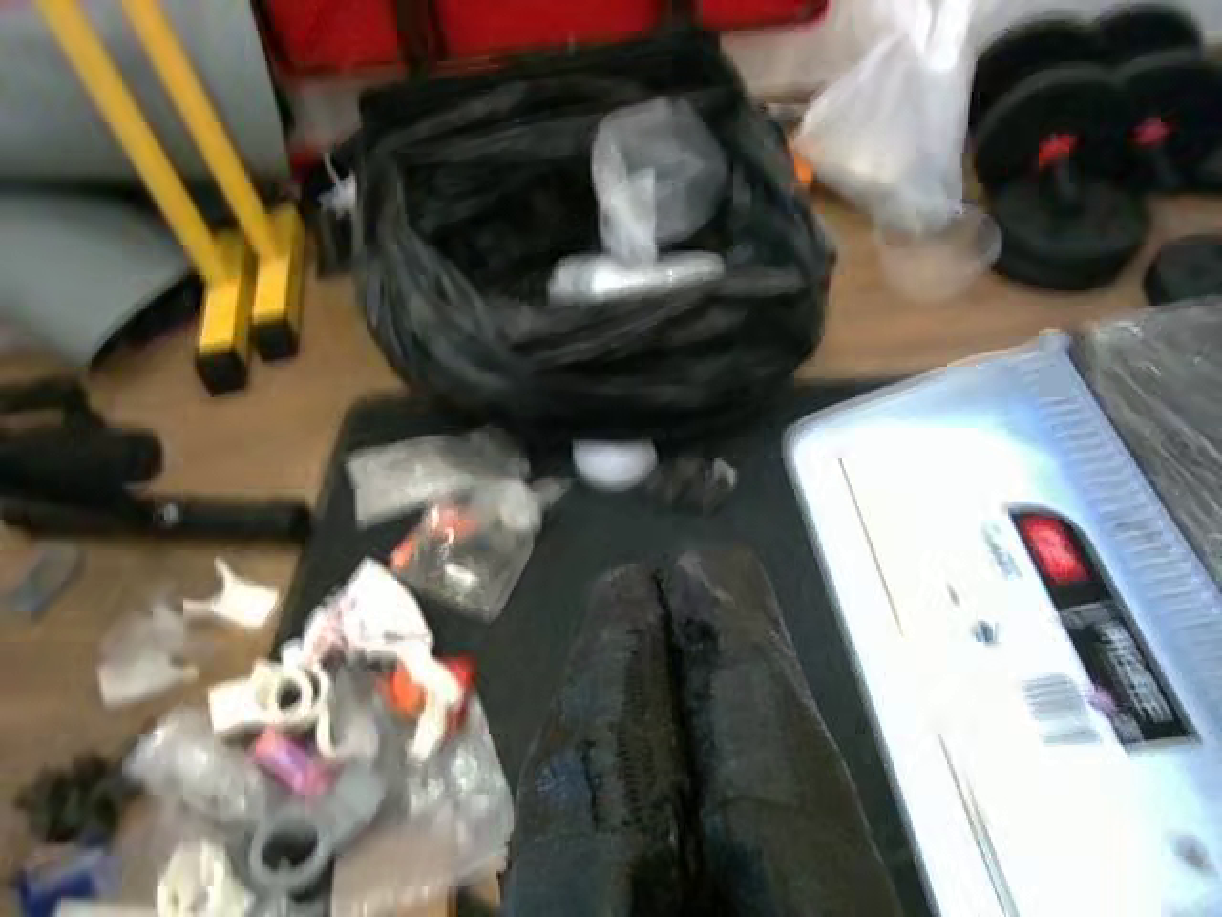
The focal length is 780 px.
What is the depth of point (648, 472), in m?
0.931
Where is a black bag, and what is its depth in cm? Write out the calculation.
Location: (472, 172)
Edges: (361, 292), (810, 212)
Apparent span = √((810 - 361)² + (292 - 212)²) = 456 px
Actual span ≈ 49.9 cm
Depth = focal length × actual span / apparent span = 780 × 49.9 / 456 = 85.4 cm
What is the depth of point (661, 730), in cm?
6.7
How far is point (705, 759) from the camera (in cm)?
6.5
